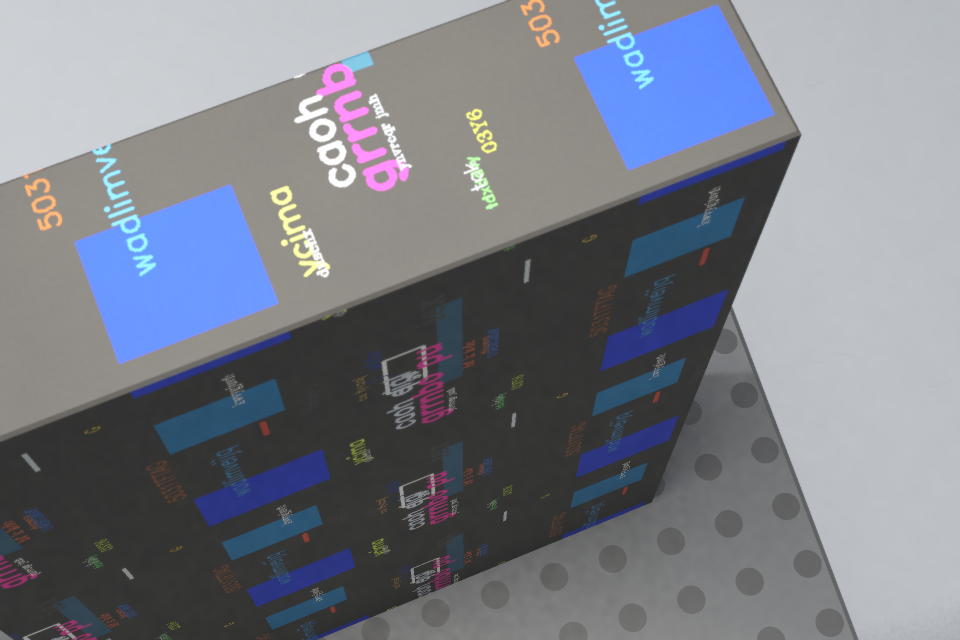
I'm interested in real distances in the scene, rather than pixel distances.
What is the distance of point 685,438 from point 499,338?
257 millimetres

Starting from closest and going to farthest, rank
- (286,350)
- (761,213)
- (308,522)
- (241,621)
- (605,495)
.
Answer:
(286,350), (761,213), (308,522), (241,621), (605,495)

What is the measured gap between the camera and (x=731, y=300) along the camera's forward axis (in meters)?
0.428

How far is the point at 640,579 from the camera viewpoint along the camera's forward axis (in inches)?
24.01

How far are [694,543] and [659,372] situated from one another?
167 millimetres

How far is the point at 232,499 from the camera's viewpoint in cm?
41.2

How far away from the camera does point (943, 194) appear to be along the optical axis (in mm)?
1446

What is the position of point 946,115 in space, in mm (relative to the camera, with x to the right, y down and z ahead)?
(388, -170, 1471)

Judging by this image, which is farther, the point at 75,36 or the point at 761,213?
the point at 75,36

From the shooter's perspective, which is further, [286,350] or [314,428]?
[314,428]

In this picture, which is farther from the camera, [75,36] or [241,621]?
[75,36]

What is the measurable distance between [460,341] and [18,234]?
9.5 centimetres

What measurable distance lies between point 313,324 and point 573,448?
0.601ft

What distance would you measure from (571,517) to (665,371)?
13.4cm

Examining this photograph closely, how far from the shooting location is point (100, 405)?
324 mm

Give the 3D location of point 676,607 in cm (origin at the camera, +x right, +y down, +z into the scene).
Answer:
(6.8, 9.9, 60.7)

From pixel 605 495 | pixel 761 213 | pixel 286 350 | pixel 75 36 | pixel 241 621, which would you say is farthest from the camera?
pixel 75 36

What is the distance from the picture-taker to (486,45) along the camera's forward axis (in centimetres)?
34.8

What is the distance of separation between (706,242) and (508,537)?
0.217 meters

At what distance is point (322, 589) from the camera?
1.756 feet

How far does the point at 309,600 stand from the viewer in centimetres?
54.2

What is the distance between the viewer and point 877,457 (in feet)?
4.493

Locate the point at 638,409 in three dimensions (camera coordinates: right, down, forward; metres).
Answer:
(0.044, 0.025, 0.490)
